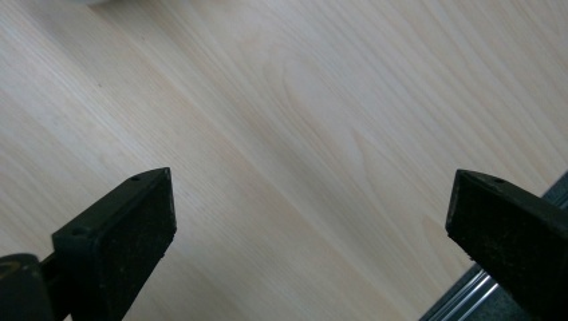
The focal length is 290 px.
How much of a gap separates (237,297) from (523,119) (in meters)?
0.255

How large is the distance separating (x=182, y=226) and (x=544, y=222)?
19.3 cm

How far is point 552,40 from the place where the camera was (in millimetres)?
221

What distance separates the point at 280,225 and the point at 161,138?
10.3cm

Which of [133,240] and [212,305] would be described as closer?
[133,240]

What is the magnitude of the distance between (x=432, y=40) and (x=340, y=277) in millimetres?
188

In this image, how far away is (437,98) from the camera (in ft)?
0.706

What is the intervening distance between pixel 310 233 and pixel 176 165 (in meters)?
0.107

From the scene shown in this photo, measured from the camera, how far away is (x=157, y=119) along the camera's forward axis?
19.8 centimetres

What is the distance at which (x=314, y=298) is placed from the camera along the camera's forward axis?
0.216 m

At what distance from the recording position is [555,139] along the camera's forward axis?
0.742 ft

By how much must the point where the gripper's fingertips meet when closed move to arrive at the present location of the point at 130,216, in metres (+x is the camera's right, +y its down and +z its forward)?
(-0.045, 0.007, -0.044)

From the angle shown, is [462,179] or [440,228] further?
[440,228]

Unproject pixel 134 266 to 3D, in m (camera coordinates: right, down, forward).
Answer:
(-0.036, 0.026, 0.069)

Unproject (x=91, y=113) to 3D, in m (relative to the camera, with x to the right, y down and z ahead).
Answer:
(-0.129, -0.032, 0.194)

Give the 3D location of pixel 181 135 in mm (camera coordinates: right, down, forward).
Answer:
(-70, -17, 201)

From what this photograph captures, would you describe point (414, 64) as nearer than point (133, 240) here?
No

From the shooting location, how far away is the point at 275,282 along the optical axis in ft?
0.699

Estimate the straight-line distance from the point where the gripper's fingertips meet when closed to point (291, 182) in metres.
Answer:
0.098

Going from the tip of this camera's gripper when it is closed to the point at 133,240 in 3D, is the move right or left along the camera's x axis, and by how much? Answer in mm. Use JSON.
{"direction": "left", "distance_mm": 44}

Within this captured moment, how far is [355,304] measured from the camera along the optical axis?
8.64 inches

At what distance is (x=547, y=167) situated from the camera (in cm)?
22.7

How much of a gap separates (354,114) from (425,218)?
0.097m

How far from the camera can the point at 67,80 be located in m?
0.192

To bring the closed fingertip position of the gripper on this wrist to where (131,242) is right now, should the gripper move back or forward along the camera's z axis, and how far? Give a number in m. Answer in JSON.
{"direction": "back", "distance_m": 0.044}
